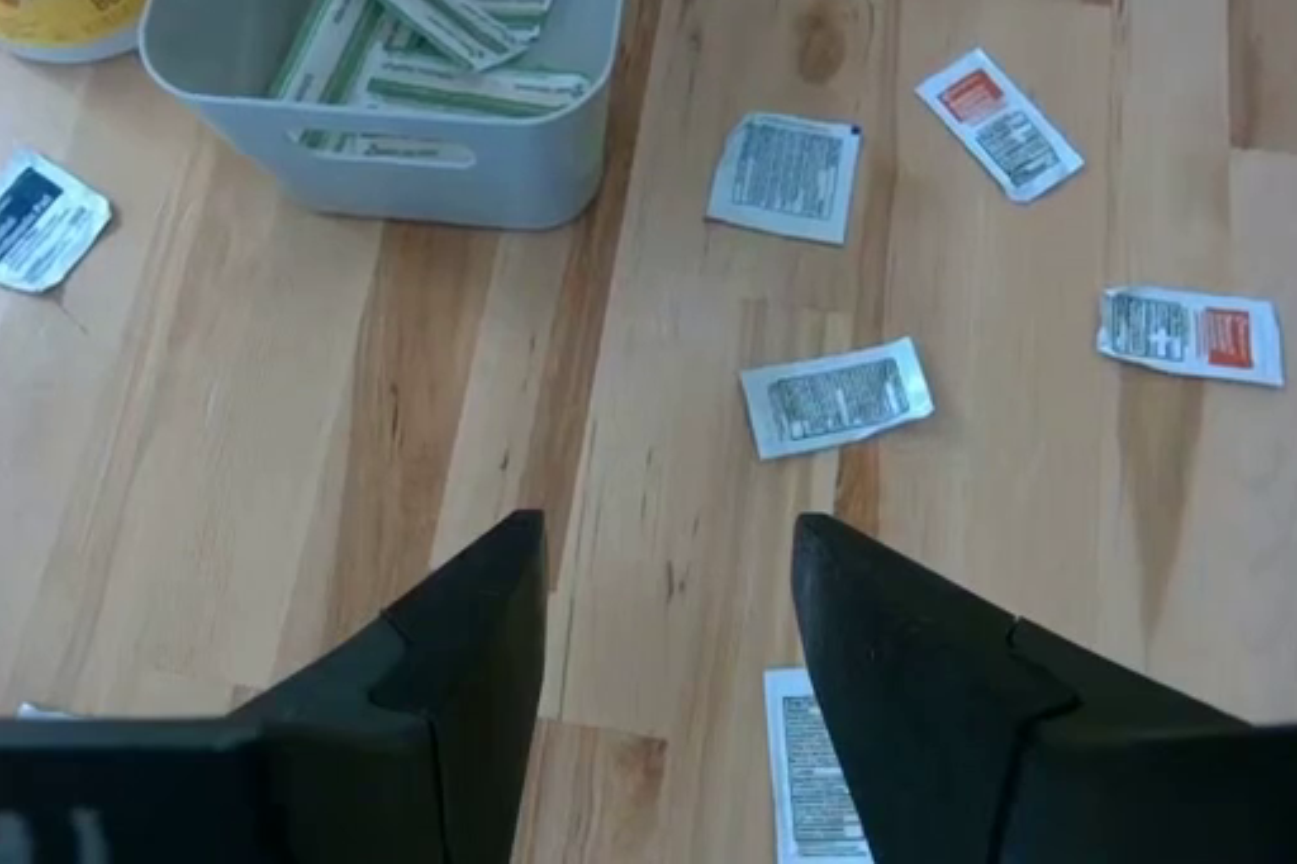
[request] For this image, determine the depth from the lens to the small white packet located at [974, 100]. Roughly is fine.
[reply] Roughly 31 centimetres
